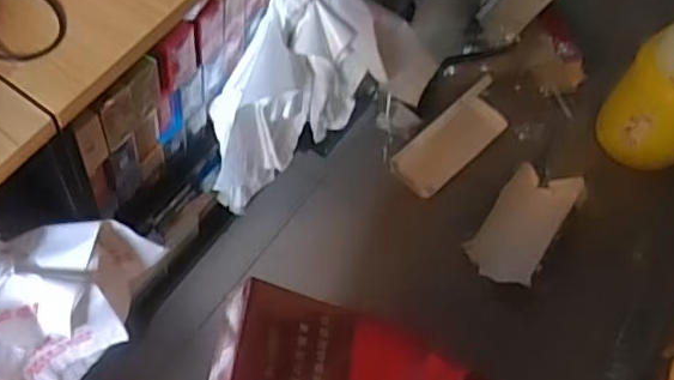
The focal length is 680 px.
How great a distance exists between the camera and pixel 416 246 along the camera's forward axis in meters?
1.629

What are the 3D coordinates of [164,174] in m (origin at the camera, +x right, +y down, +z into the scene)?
(-0.267, -0.024, 1.031)

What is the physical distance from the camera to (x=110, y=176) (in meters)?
0.863

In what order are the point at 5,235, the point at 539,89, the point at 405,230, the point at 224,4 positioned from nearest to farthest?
the point at 5,235 < the point at 224,4 < the point at 405,230 < the point at 539,89

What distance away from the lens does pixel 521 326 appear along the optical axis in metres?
1.480

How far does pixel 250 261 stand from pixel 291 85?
60.6cm

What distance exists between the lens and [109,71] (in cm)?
68.5

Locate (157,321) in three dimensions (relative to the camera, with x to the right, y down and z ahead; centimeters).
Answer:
(-37.2, 27.3, 136.8)

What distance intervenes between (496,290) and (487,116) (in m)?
0.457

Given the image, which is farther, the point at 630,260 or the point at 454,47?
the point at 454,47

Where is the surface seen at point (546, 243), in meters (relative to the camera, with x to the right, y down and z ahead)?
(0.442, 0.118, 1.554)

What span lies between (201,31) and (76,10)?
0.639ft

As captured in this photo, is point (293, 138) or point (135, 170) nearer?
point (135, 170)

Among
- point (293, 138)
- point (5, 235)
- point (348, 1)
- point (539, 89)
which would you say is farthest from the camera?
point (539, 89)

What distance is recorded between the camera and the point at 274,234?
1.586 m

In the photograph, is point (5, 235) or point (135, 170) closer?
point (5, 235)

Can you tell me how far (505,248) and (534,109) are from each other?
0.472m

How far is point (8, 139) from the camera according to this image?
2.018 feet

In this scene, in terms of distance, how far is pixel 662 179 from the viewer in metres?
1.742

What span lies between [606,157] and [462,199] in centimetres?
45.4

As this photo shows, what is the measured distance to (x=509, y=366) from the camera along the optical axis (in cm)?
145.2

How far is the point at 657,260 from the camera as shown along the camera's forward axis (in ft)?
5.350

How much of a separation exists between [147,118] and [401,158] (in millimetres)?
904
